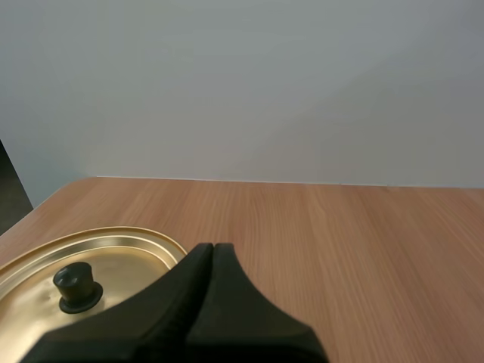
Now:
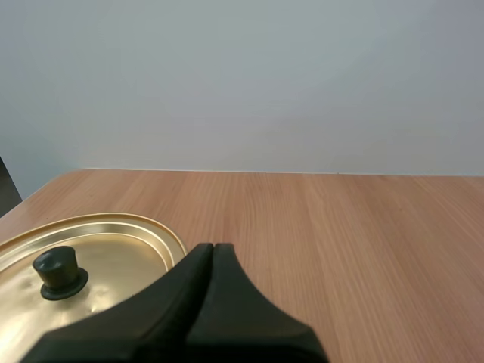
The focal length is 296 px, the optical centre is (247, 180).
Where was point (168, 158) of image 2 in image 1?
[174, 167]
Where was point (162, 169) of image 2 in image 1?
[168, 178]
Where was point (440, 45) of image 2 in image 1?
[440, 62]
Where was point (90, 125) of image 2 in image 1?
[99, 135]
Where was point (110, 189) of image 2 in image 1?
[118, 197]
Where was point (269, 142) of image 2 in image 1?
[273, 153]
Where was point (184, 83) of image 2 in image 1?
[191, 96]
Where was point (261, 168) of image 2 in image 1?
[265, 178]
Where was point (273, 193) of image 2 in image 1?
[276, 204]
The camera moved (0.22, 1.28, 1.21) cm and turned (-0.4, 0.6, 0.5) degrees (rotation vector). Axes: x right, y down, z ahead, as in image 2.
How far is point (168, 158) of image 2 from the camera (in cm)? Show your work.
In image 1: (174, 167)
Lens distortion: small
Without the rotation = (174, 167) rotated by (0.4, -0.6, -0.5) degrees = (171, 166)
Disparity in y = 166 - 158 = 8 px, too small to triangulate
Depth by eye ≈ 50.3 cm
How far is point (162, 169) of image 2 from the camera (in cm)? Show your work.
In image 1: (168, 178)
Lens distortion: small
Without the rotation = (168, 178) rotated by (0.4, -0.6, -0.5) degrees = (165, 177)
Disparity in y = 177 - 169 = 8 px, too small to triangulate
Depth by eye ≈ 51.5 cm
